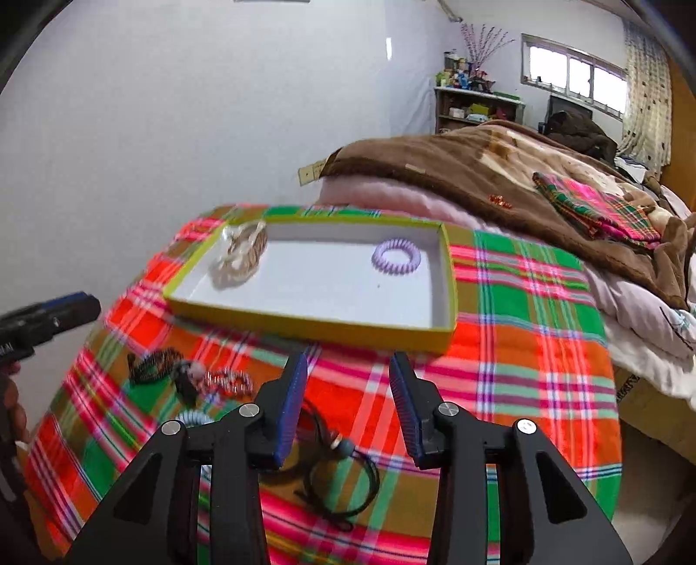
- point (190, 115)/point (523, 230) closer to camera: point (523, 230)
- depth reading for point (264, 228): 31.2 centimeters
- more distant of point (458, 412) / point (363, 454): point (363, 454)
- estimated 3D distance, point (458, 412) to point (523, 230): 43.8 centimeters
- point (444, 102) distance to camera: 175.5 centimeters
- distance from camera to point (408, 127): 164.7 centimeters
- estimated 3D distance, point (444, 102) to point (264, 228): 231.5 centimeters
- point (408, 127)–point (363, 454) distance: 203.6 centimeters
